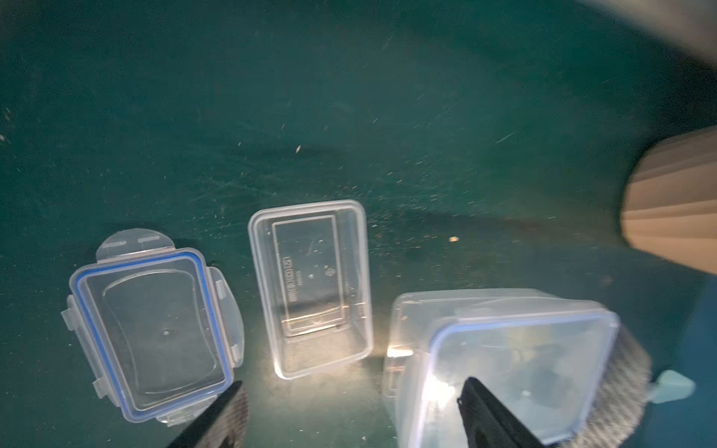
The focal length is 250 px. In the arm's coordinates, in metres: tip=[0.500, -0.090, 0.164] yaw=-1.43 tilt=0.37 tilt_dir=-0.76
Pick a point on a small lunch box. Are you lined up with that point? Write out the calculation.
Small lunch box: pixel (310, 286)
Spot straight below the gripper: (308, 262)
Offset right in the picture ≈ 0.002 m
Offset up in the picture ≈ -0.022 m
Picture right, in the arm's axes = (cos(yaw), sin(yaw)) = (cos(-1.43), sin(-1.43)) = (0.140, -0.990)
Picture up, in the arm's axes = (-sin(yaw), cos(yaw)) = (0.990, 0.140)
Move = offset right * picture right + offset up * picture up = 0.002 * (0.140, -0.990) + (-0.022) * (0.990, 0.140) = (-0.021, -0.005) m
Target = tip + move = (0.500, -0.090) + (-0.021, -0.005) = (0.479, -0.095) m
Distance to move = sqrt((-0.021)^2 + (-0.005)^2) = 0.022 m
Lined up (within 0.02 m)? 0.022 >= 0.02, so no
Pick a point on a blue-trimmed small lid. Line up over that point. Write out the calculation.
Blue-trimmed small lid: pixel (151, 333)
Spot straight below the gripper: (308, 262)
Offset right in the picture ≈ -0.131 m
Offset up in the picture ≈ -0.045 m
Picture right, in the arm's axes = (cos(yaw), sin(yaw)) = (cos(-1.43), sin(-1.43)) = (0.140, -0.990)
Picture up, in the arm's axes = (-sin(yaw), cos(yaw)) = (0.990, 0.140)
Move = offset right * picture right + offset up * picture up = -0.131 * (0.140, -0.990) + (-0.045) * (0.990, 0.140) = (-0.063, 0.123) m
Target = tip + move = (0.500, -0.090) + (-0.063, 0.123) = (0.437, 0.033) m
Distance to move = sqrt((-0.063)^2 + 0.123^2) = 0.138 m
Lined up before the move (within 0.02 m)? 0.138 >= 0.02, so no
